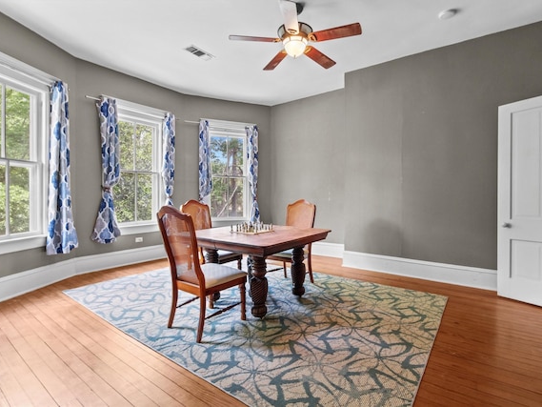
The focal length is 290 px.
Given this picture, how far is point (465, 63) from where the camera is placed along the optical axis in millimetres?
3563

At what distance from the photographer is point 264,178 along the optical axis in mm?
6237

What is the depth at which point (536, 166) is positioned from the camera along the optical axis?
2.91 meters

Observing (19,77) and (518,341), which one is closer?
(518,341)

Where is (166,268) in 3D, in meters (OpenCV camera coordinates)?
(-1.62, 1.00, 4.50)

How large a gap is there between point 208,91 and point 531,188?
4.94 metres

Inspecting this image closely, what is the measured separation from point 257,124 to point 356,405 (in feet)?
17.7

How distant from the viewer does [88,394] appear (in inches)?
67.1

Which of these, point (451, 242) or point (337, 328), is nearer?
point (337, 328)

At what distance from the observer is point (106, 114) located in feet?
14.3

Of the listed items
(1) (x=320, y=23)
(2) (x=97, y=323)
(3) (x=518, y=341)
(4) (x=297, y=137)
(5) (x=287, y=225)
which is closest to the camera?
(3) (x=518, y=341)

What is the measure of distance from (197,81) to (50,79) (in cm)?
200

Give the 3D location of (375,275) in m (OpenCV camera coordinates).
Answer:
(1.47, 1.01, 4.02)

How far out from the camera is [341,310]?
2.84 m

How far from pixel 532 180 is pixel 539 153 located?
27cm

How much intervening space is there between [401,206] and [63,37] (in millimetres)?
4874

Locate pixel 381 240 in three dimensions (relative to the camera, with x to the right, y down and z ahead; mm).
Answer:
(1629, 548, 4237)

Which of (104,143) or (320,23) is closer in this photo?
(320,23)

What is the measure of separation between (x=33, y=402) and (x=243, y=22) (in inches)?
141

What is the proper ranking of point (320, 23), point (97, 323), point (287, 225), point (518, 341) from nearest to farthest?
1. point (518, 341)
2. point (97, 323)
3. point (320, 23)
4. point (287, 225)

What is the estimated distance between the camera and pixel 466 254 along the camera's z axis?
3.57 meters

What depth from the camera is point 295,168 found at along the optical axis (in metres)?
5.89

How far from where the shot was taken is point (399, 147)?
4.09 meters
